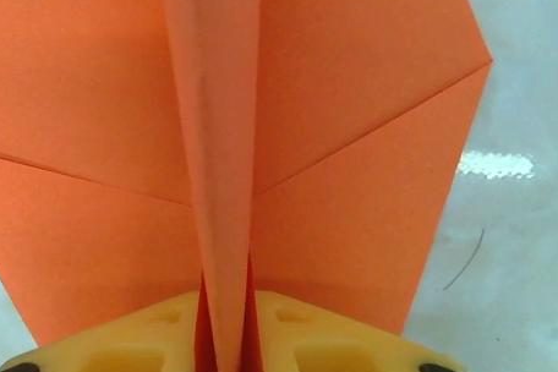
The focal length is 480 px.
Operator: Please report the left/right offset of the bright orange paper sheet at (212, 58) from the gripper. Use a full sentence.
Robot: Measured sideways from the fingers, the position of the bright orange paper sheet at (212, 58) is 0.4 cm to the left.
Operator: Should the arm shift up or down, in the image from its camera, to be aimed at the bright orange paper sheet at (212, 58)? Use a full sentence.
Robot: From the wrist cam's viewpoint, getting the tool on the bright orange paper sheet at (212, 58) means going up.
